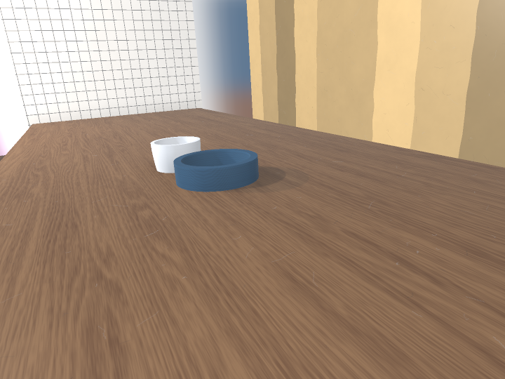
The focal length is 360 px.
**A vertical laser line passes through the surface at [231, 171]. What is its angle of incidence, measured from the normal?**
90 deg

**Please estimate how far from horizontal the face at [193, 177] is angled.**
90 deg

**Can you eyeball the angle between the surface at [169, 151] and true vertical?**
3 deg

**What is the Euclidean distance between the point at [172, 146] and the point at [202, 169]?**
9cm

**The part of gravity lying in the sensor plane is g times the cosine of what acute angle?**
18 deg

